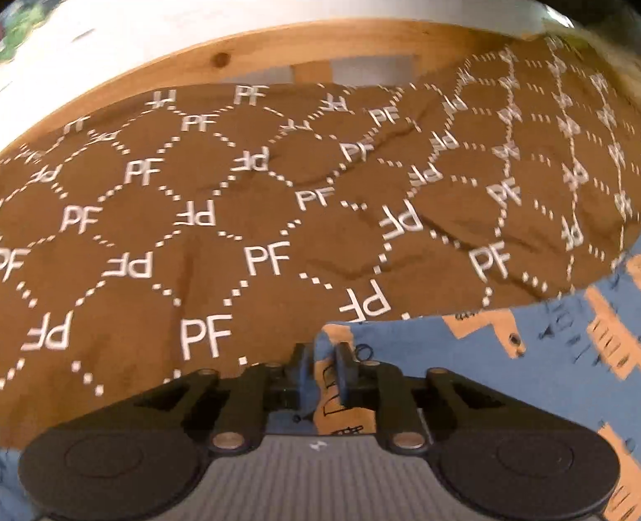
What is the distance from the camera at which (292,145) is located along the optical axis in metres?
0.28

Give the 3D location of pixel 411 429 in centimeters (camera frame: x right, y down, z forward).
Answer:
(2.1, 3.9, 6.2)

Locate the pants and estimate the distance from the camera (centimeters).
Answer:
(523, 361), 14.3 centimeters

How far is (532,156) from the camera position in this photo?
0.24 m

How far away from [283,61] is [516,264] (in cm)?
32.0

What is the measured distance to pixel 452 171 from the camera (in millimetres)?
249

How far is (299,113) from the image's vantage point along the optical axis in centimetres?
31.0

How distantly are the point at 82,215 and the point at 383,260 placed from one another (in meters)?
0.24

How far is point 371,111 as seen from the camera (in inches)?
12.29

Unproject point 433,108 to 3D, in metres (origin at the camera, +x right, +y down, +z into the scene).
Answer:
(0.130, -0.177, 0.307)

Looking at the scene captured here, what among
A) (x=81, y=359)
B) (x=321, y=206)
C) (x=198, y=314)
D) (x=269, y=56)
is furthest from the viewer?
(x=269, y=56)

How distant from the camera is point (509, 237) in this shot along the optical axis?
0.20 metres

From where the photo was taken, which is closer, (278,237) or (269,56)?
(278,237)

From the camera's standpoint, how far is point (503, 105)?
0.923ft

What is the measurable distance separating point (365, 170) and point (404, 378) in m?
0.21

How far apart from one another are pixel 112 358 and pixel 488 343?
0.704 ft

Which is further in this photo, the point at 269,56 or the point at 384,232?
the point at 269,56

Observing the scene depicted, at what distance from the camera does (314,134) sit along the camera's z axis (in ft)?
0.96
